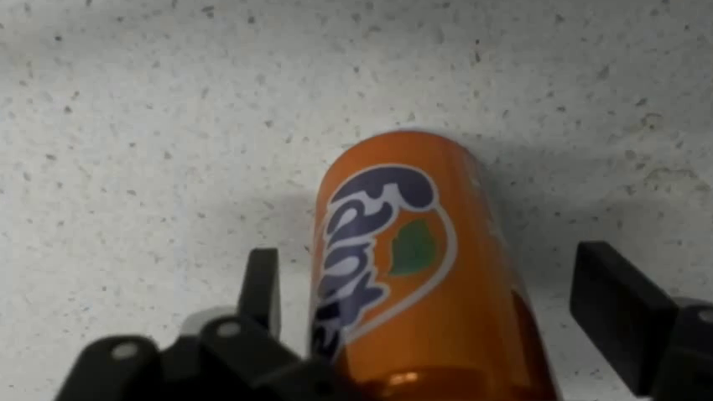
Compute the depth of the can at 412,278 in camera coordinates. Use centimeters. 14.2 centimeters
How far does pixel 89,139 lie from the point of view of this shot in centimeters? 19.3 centimeters
Is pixel 450,253 more in the foreground than pixel 684,67? Yes or no? yes
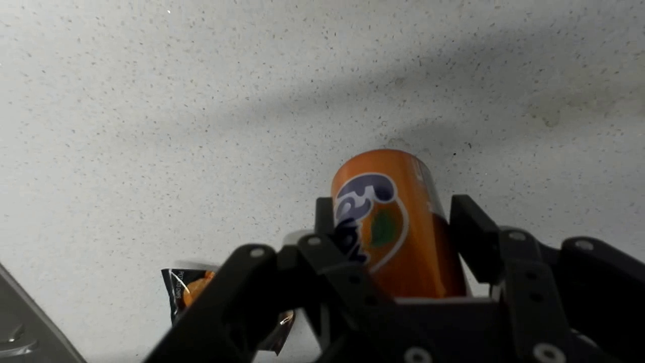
Compute the depth of pixel 274,191 in camera coordinates. Use centimeters. 40.8 centimeters
How far does pixel 77,104 lie from the point of view of this shot in centimeters? 36.7 centimeters
Is the can at 403,227 more in the foreground than pixel 196,17? Yes or no? yes
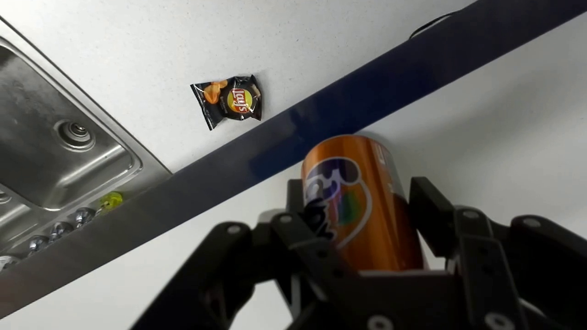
Compute the depth of the orange can at 352,206 in camera coordinates. Use centimeters. 14.5 centimeters
How far does pixel 400,38 lie from the point of view of this shot in centimeters? 82.6 centimeters
Is pixel 18,34 more in the foreground than pixel 107,192? Yes or no? yes
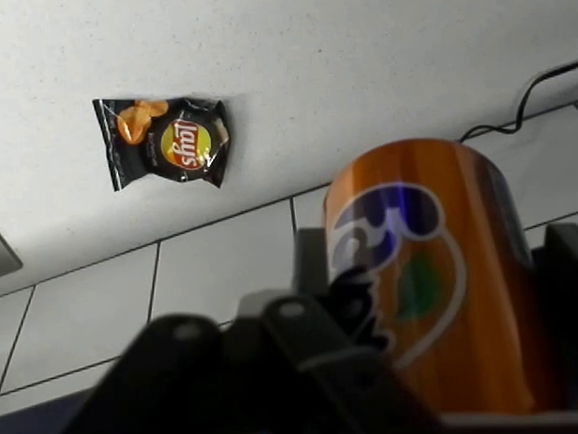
Compute the depth of the chip bag at 163,137 in camera coordinates. Use centimeters. 85.0 centimeters
How far does pixel 472,142 lie from the point of view of this shot in centimeters? 90.6 centimeters
Is pixel 101,419 more in the foreground than pixel 79,218? Yes or no? yes
